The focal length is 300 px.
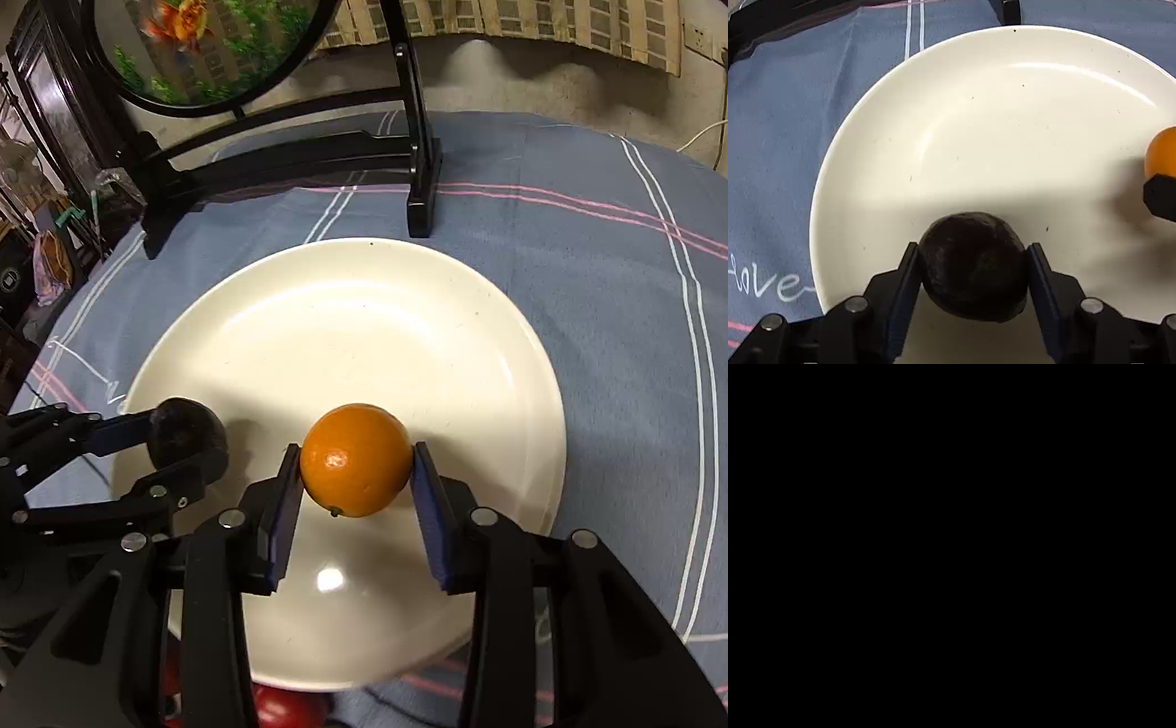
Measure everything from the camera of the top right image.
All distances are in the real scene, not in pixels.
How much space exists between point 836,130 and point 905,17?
0.148 m

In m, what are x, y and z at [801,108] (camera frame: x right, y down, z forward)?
(-0.122, -0.058, 0.209)

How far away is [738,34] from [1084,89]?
1.177 ft

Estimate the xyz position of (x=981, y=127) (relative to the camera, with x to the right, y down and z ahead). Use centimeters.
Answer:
(1.8, -3.4, 17.9)

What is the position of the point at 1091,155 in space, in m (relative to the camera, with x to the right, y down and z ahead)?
(0.085, -0.016, 0.166)

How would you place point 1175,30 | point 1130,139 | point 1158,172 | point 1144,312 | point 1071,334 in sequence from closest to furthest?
point 1071,334 → point 1158,172 → point 1144,312 → point 1130,139 → point 1175,30

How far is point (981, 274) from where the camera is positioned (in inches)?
3.97

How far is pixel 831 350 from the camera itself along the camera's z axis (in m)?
0.058

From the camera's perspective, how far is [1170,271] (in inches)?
5.07

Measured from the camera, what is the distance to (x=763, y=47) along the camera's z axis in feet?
0.869

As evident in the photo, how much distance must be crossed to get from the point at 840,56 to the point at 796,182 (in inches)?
4.79

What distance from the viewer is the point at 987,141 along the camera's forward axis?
176 millimetres

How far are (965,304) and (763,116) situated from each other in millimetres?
228

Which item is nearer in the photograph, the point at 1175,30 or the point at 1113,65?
the point at 1113,65

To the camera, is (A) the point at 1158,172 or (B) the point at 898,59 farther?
(B) the point at 898,59

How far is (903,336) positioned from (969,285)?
31 millimetres

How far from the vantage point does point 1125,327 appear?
0.199 ft

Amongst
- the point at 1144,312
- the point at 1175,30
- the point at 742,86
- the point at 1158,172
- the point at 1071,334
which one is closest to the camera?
the point at 1071,334

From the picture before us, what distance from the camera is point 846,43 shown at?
0.241m

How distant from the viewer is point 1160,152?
101 mm

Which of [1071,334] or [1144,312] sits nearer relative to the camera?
[1071,334]

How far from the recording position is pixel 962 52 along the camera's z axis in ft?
0.604

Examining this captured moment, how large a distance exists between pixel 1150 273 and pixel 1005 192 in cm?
9.7
